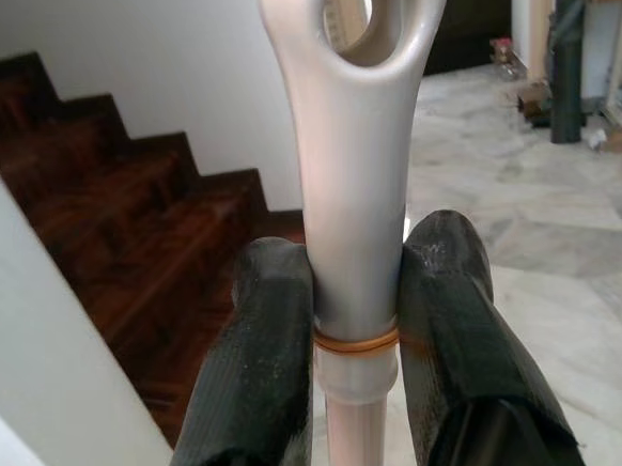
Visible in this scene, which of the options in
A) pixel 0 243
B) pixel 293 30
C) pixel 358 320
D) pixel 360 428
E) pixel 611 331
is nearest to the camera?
pixel 293 30

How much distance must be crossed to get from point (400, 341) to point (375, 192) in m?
0.04

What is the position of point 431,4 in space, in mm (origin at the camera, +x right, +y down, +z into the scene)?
(19, -35, 67)

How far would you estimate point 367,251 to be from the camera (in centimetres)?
8.3

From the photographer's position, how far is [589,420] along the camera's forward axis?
2.950 feet

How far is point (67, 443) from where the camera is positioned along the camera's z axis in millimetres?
563

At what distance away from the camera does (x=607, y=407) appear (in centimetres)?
91.1

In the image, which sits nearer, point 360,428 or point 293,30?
point 293,30

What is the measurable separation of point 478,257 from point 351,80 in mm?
48

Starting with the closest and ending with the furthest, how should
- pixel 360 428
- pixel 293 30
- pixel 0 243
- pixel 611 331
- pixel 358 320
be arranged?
pixel 293 30 → pixel 358 320 → pixel 360 428 → pixel 0 243 → pixel 611 331

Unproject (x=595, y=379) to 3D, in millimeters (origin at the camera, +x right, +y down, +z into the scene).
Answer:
(643, 332, 967)

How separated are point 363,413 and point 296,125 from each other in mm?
78

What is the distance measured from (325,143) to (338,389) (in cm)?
6.3

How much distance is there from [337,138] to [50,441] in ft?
2.08

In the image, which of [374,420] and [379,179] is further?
[374,420]

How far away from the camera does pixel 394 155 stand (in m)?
0.07

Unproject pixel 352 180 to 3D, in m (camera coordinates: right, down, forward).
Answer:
(0.007, -0.009, 0.074)

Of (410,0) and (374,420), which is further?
(374,420)

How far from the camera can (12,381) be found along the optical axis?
509mm

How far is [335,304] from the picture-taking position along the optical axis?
91 mm

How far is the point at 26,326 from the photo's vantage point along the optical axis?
528 mm

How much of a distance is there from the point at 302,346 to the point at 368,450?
0.263 ft

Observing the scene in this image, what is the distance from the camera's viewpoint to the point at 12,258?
1.698 feet
